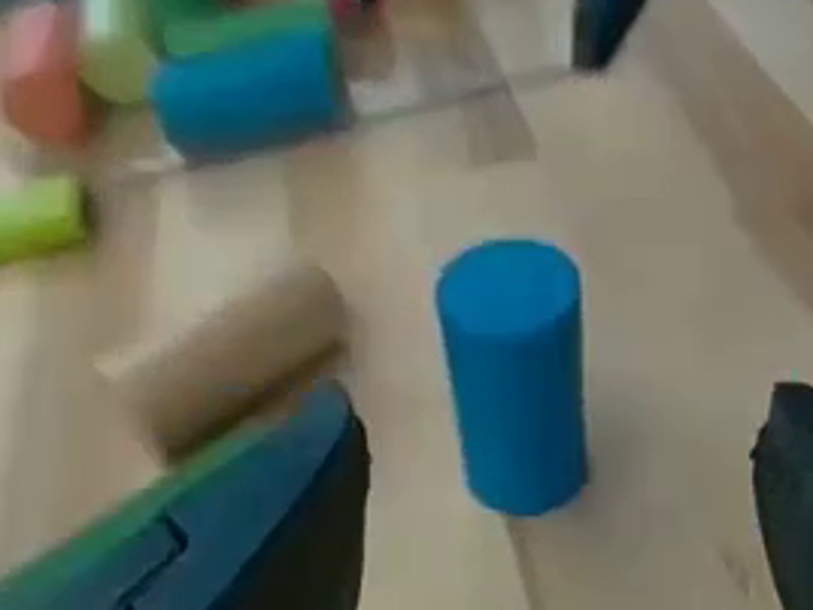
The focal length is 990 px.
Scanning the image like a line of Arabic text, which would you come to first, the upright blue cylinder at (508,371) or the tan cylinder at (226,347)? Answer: the upright blue cylinder
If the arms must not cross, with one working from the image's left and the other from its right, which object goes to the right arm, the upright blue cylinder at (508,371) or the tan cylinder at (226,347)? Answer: the upright blue cylinder
